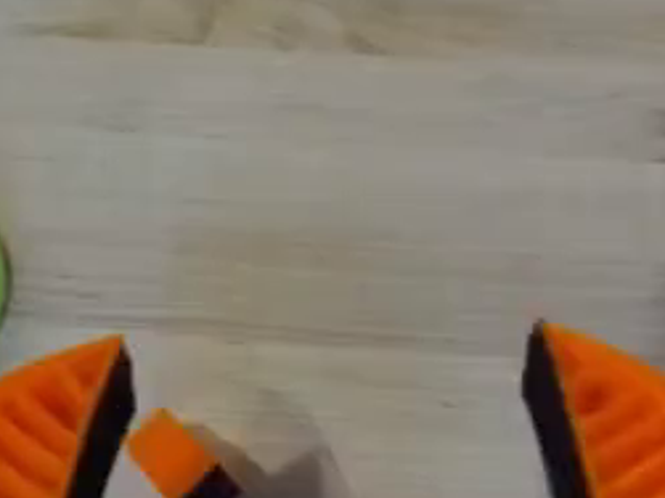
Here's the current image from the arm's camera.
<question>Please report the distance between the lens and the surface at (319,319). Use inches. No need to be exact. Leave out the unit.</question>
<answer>16</answer>
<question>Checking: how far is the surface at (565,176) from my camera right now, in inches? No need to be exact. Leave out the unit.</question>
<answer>17</answer>
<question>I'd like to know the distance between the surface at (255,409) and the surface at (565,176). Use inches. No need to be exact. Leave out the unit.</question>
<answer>7</answer>
